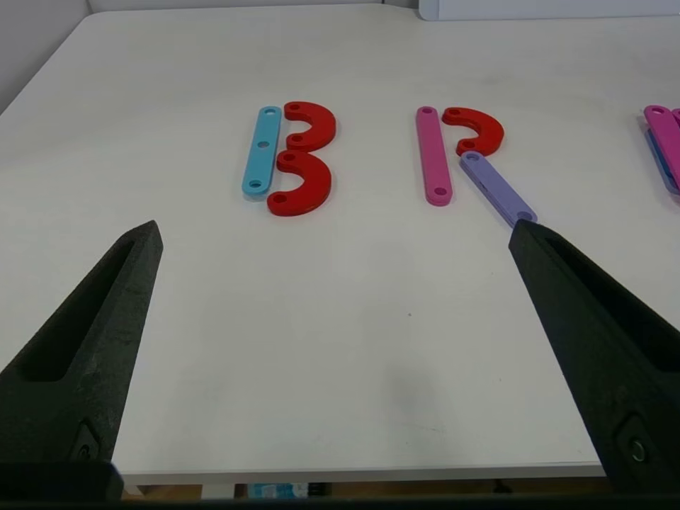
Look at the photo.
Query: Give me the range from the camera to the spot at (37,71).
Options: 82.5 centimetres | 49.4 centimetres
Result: 49.4 centimetres
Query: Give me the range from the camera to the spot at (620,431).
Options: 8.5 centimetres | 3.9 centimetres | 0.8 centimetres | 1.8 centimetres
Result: 8.5 centimetres
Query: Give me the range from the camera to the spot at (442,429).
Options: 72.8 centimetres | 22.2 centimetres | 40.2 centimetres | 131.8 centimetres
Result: 22.2 centimetres
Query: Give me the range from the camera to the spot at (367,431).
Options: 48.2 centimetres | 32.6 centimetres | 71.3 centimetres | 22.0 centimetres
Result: 22.0 centimetres
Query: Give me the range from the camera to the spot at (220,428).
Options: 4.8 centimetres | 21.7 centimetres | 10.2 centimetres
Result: 21.7 centimetres
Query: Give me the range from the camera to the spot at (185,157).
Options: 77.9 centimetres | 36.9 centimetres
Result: 36.9 centimetres
